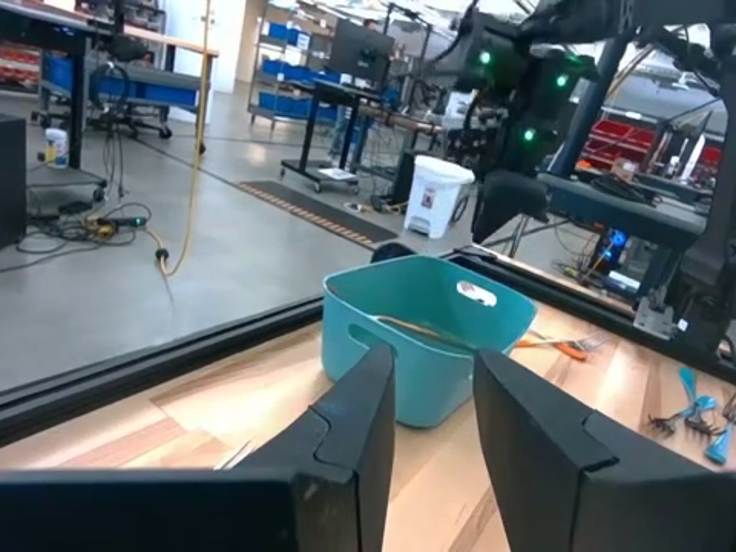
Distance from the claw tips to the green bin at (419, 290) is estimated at 44.4 cm.
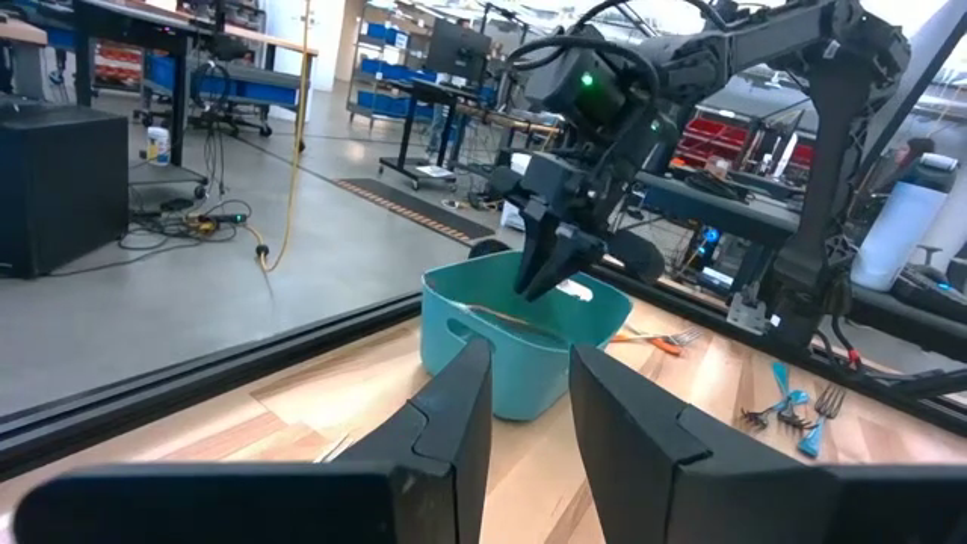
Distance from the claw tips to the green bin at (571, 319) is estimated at 43.9 cm.
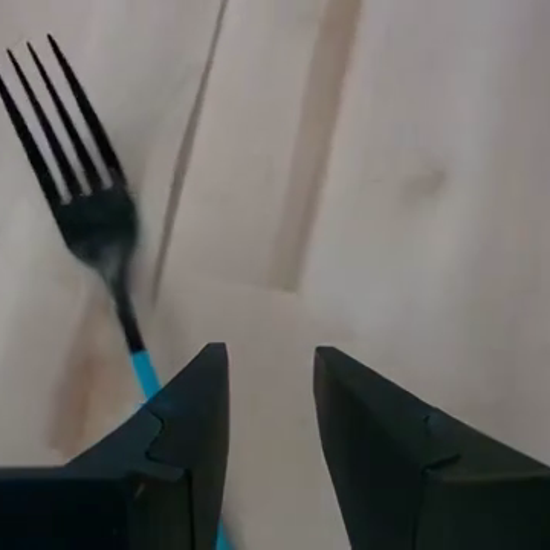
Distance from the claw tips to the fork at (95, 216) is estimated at 8.1 cm.
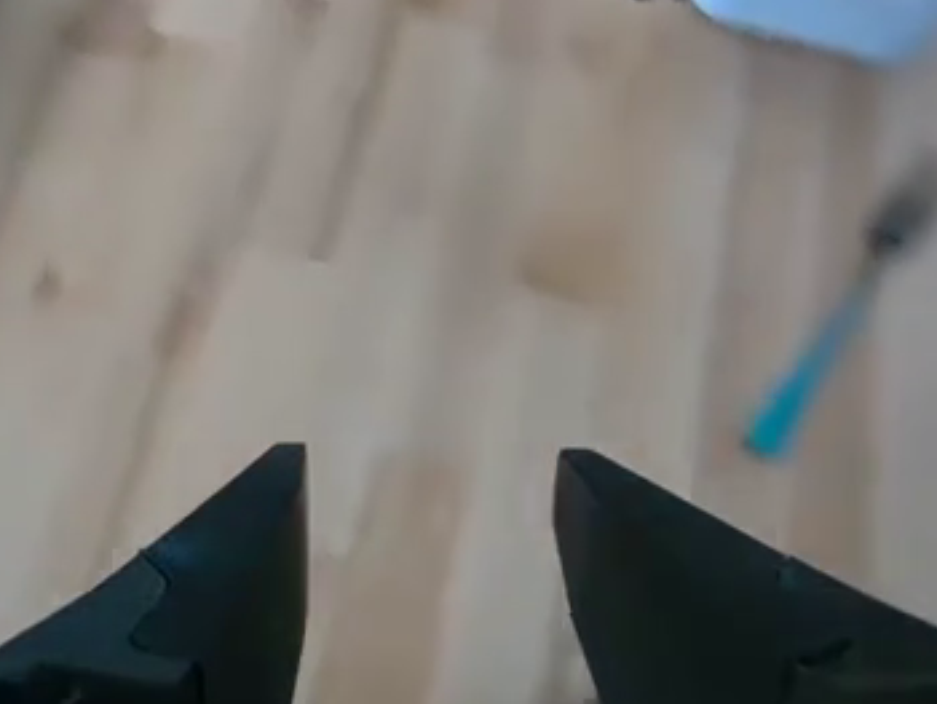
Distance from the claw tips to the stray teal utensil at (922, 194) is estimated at 41.6 cm.
